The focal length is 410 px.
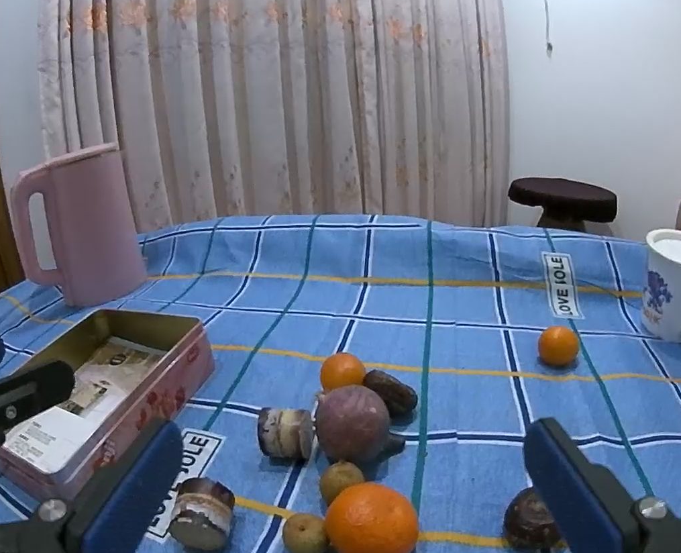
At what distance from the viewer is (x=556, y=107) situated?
7.154ft

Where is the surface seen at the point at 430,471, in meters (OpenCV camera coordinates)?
(0.055, 0.120, 0.229)

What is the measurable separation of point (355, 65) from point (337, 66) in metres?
0.130

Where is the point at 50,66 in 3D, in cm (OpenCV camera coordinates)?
(-75.5, -56.3, 77.0)

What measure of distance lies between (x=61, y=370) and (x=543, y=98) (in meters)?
2.762

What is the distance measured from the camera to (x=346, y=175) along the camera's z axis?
5.135ft

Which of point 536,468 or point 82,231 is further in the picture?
point 82,231

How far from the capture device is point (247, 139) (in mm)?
1363

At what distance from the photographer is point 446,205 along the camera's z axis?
7.253 feet

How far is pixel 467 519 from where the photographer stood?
192mm

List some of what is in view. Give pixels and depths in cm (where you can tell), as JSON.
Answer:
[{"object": "dark date-like fruit", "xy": [392, 391]}, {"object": "white mug", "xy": [677, 286], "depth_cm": 30.0}, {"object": "purple round fruit", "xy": [351, 424], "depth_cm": 22.4}, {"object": "dark round fruit", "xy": [528, 519], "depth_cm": 16.5}]

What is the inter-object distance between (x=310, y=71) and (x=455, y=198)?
115.1cm

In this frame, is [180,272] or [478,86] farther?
[478,86]

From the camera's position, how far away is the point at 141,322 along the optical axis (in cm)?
37.2

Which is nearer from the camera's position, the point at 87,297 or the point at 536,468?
the point at 536,468

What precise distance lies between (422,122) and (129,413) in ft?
6.335

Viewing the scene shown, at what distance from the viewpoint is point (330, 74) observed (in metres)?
1.419

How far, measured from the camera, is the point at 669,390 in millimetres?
256
